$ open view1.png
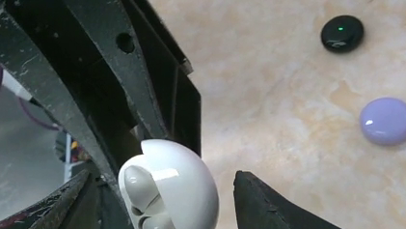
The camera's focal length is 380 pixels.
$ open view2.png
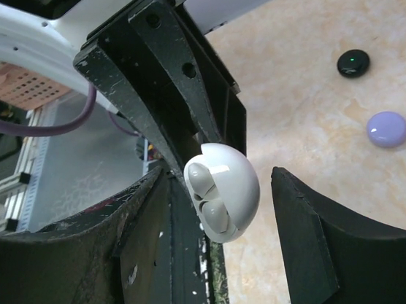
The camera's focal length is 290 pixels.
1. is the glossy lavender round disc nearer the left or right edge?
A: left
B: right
B: right
